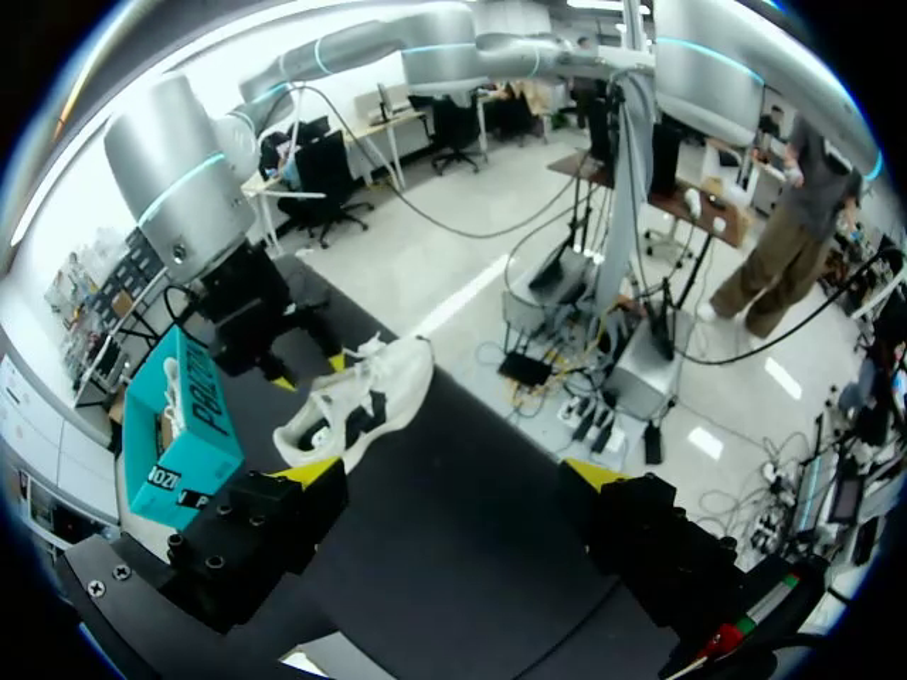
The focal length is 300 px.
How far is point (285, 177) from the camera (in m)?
1.831
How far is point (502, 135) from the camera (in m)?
3.506
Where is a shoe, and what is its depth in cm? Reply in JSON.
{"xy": [362, 404], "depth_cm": 39.9}
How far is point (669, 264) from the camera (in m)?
1.602
